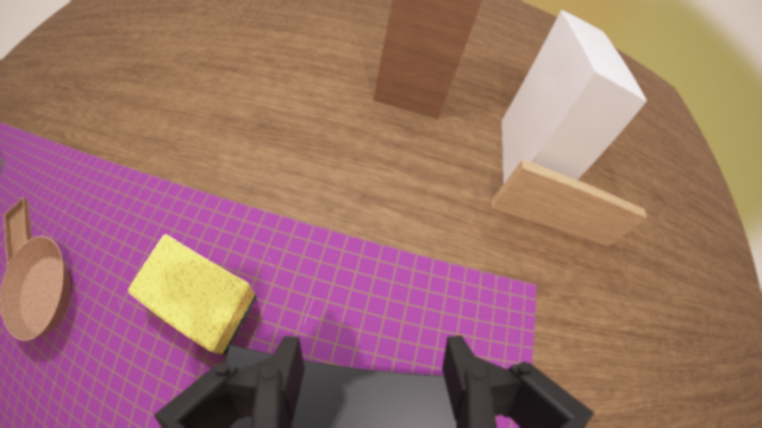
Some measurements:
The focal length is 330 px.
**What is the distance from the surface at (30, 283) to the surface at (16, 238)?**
3.0 inches

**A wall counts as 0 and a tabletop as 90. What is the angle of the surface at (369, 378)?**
90°

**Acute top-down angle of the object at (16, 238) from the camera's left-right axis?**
47°

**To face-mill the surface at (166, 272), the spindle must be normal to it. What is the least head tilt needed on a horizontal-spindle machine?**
90°

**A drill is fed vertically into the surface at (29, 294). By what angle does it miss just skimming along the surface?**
90°

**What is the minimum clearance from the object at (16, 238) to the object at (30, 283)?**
0.4 inches

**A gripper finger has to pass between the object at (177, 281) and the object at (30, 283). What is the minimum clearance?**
3.2 inches

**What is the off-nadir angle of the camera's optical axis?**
32°

